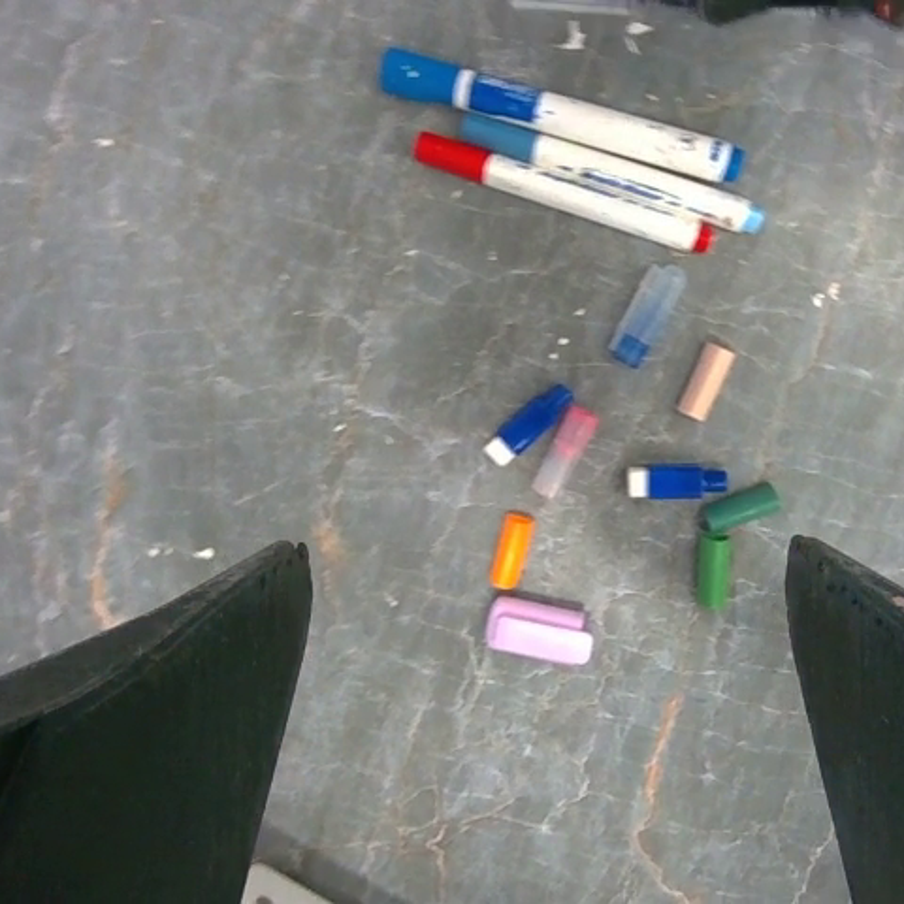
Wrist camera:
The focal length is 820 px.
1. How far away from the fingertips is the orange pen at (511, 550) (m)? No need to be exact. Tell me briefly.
0.19 meters, roughly.
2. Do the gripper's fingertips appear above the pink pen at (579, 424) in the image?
No.
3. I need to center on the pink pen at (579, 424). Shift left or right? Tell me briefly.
right
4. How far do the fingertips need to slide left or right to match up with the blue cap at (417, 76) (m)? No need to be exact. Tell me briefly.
It comes to 0.05 meters left.
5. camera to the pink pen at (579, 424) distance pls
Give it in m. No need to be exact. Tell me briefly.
The pink pen at (579, 424) sits about 0.33 meters away.
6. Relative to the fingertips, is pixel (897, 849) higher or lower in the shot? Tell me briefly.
In the shot, pixel (897, 849) appears lower than the fingertips.
